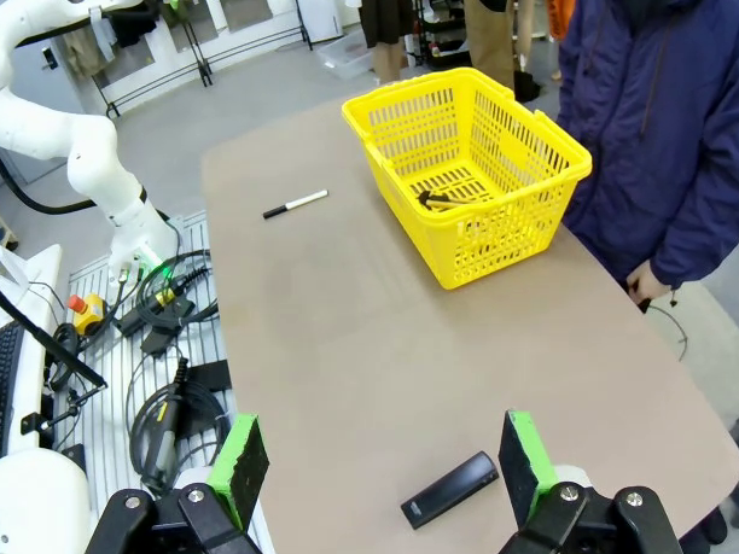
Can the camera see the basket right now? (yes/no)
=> yes
